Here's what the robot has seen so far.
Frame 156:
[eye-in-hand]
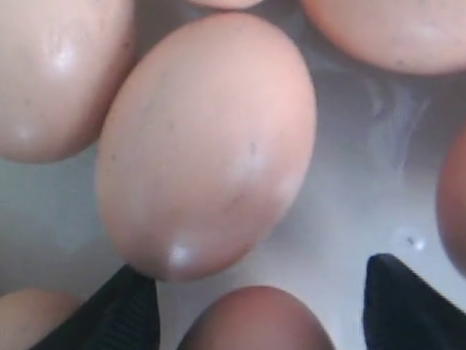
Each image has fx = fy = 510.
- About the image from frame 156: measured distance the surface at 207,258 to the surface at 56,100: 4.2 cm
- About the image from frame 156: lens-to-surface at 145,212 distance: 9.2 cm
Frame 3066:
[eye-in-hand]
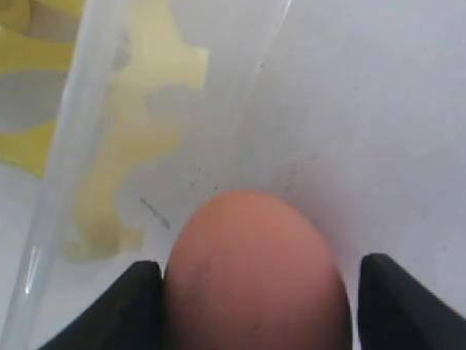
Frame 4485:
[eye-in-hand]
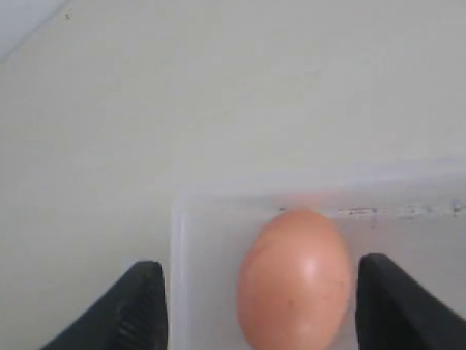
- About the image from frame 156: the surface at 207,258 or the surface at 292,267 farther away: the surface at 292,267
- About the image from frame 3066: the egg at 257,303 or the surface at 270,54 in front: the egg at 257,303
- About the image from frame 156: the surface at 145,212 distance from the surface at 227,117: 2.2 cm
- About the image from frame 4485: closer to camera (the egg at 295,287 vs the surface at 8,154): the egg at 295,287
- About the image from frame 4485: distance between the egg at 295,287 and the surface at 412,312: 8.7 cm
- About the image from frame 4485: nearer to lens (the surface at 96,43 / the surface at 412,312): the surface at 412,312
